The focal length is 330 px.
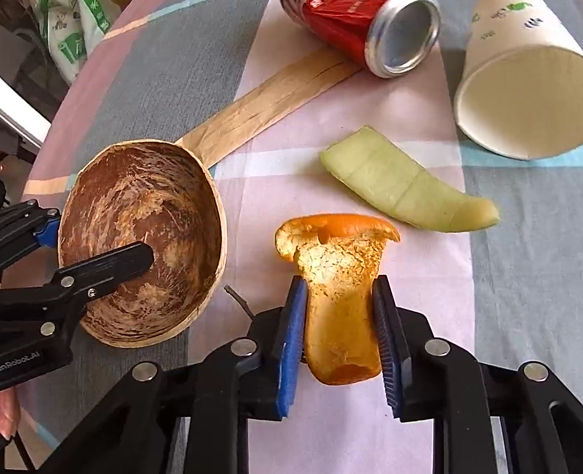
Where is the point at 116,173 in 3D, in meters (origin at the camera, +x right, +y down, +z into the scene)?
(-0.097, -0.032, 0.160)

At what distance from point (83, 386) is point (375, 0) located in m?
0.276

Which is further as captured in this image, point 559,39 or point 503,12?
point 503,12

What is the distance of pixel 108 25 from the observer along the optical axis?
2.211 ft

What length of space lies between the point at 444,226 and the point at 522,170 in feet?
0.182

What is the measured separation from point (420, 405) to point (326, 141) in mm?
135

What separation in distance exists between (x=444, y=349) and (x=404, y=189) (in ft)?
0.275

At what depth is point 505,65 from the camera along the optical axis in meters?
0.092

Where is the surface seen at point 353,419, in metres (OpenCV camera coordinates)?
(0.023, 0.077, 0.121)

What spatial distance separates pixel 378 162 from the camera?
0.145m

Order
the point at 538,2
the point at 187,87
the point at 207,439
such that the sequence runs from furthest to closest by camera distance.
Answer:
1. the point at 187,87
2. the point at 538,2
3. the point at 207,439

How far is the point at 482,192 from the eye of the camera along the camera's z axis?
0.435 feet

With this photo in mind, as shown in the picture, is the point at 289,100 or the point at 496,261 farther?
the point at 289,100

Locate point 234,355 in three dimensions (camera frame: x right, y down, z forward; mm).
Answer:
(-15, 30, 79)

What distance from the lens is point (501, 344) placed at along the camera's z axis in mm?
111

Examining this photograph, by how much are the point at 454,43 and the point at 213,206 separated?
174mm

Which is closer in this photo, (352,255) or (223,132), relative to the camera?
(352,255)

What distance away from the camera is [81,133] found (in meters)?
0.247

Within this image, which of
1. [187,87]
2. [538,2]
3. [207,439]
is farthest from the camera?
[187,87]

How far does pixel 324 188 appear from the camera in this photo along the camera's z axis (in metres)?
0.157

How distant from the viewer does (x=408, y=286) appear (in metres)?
0.131

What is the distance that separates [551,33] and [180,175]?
18.0cm

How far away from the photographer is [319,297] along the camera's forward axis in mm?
114
